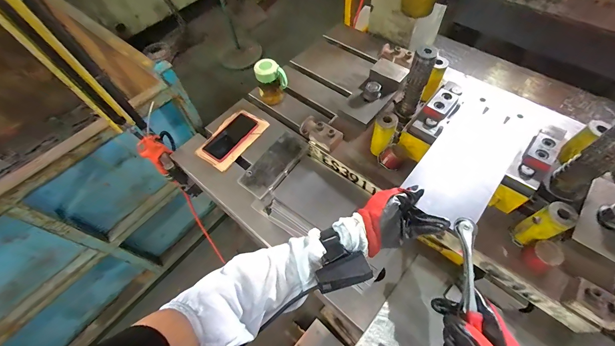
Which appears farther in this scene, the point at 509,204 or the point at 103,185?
the point at 103,185

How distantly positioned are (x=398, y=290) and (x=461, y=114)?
0.377 meters

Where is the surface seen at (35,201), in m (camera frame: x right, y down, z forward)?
(-0.900, 0.093, 0.927)

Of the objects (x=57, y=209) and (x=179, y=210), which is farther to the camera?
(x=179, y=210)

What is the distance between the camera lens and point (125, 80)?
3.945ft

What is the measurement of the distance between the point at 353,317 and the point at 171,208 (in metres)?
1.142

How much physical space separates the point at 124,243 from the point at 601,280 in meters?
1.529

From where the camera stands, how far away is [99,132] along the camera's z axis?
84.7 cm

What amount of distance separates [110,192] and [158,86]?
485 mm

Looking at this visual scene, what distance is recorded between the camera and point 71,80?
611mm

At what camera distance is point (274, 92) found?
859 millimetres

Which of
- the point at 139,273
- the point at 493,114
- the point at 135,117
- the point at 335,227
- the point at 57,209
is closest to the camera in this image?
the point at 335,227

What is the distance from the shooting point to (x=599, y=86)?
1.194 metres

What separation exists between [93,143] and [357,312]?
0.903m

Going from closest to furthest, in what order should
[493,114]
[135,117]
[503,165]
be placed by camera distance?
[503,165] < [493,114] < [135,117]

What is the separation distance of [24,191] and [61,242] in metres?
0.284

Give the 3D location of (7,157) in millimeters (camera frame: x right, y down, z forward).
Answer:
(-1537, -78, 1433)

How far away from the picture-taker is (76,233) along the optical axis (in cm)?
98.6

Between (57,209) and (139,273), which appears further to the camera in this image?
(139,273)

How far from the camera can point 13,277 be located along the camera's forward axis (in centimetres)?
94.8

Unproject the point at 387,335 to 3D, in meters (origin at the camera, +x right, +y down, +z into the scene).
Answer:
(0.157, 0.316, 0.536)

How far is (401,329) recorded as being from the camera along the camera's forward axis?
1.806 ft

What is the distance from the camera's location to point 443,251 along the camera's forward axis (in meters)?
0.572
